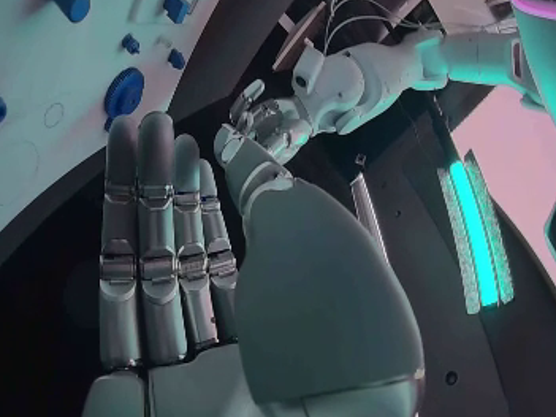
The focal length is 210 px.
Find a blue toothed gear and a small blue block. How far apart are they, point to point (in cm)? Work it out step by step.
Blue toothed gear: pixel (124, 94), depth ~ 21.9 cm
Small blue block: pixel (176, 7), depth ~ 17.6 cm
Gap across the image ~ 9.8 cm
Depth gap = 21.9 - 17.6 = 4.3 cm
Straight-line distance = sqrt(gap across the image**2 + depth gap**2) = sqrt(9.8**2 + 4.3**2) = 10.7 cm
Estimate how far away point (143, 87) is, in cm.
24.8
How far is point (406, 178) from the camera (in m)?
1.92
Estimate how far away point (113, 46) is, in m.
0.17
